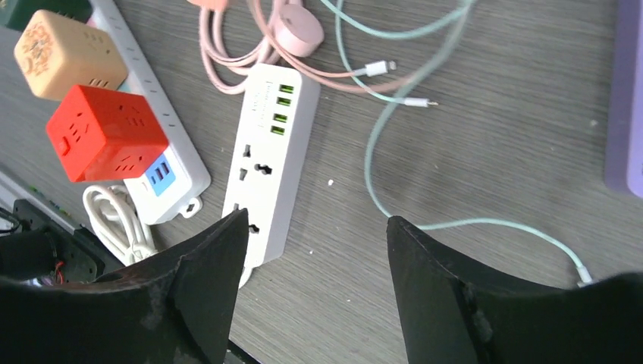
With the picture turned half a revolution, where would the red cube socket seen at column 108, row 138 lie relative to the gripper, right or left?
a. right b. left
a
From the camera's view, to which side is the gripper displaced from the red cube socket seen at column 108, row 138, right or left?
a. left b. right
b
With pixel x growing to the right, is the gripper's x-coordinate smaller or larger than the plug seen at column 65, row 53's in the camera image?
a. larger b. smaller
a
